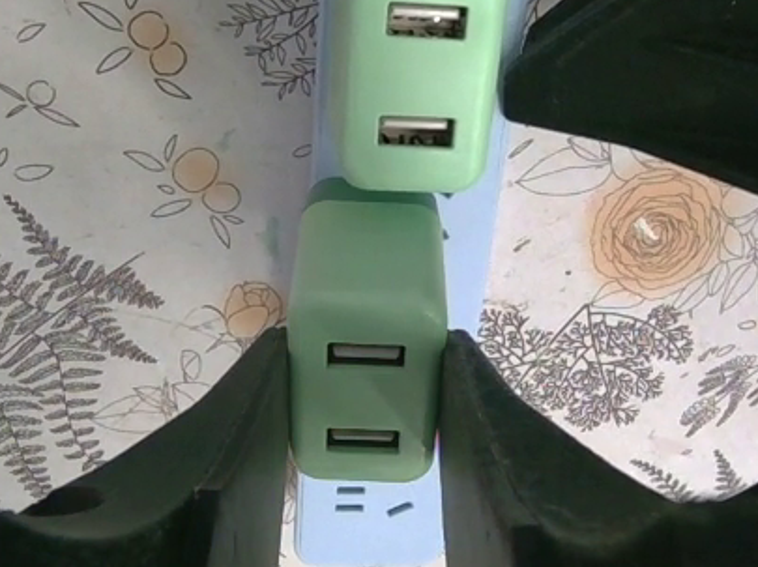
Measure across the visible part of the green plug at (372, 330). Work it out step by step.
Physical size ≈ 2.5 cm
Edges: (288, 326), (445, 335)
Size in the image = √((445 - 288)² + (335 - 326)²) = 157 px
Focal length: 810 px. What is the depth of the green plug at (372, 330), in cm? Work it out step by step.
Depth = focal length × physical size / size in the image = 810 × 2.5 / 157 = 12.9 cm
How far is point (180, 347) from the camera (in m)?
0.231
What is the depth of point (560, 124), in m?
0.167
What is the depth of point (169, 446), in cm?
9.0
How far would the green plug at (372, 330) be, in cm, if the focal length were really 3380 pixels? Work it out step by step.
Depth = focal length × physical size / size in the image = 3380 × 2.5 / 157 = 53.8 cm
